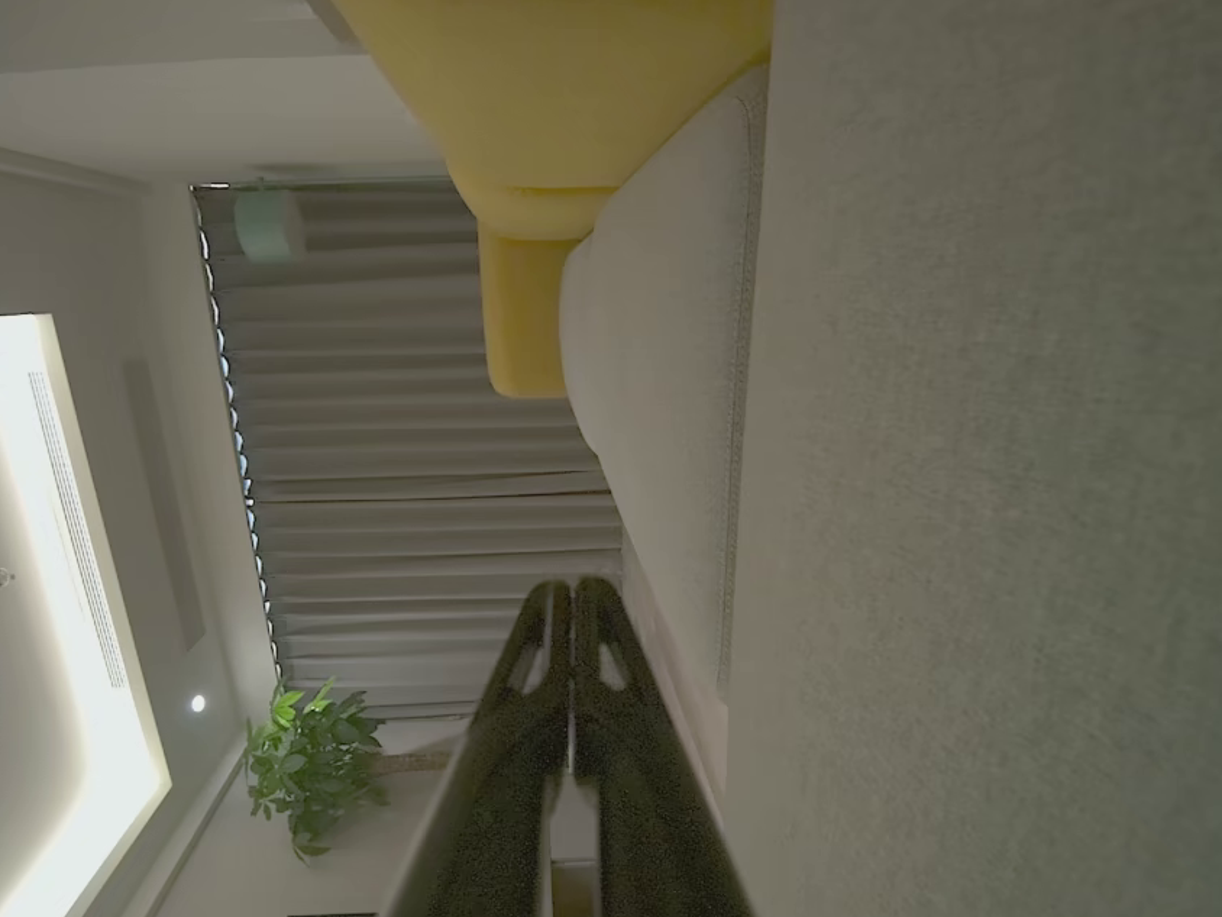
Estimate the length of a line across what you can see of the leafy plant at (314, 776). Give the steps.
Actual size ≈ 72.2 cm
Edge pixels: (307, 701), (322, 852)
Size in the image = √((322 - 307)² + (852 - 701)²) = 152 px
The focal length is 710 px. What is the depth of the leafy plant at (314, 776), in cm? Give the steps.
Distance from the camera = focal length × actual size / size in the image = 710 × 72.2 / 152 = 337.2 cm
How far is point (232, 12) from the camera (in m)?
1.505
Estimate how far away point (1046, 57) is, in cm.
14.8
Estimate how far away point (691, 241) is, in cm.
59.6
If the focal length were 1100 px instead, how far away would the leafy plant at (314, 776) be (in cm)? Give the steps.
Distance from the camera = focal length × actual size / size in the image = 1100 × 72.2 / 152 = 522.5 cm
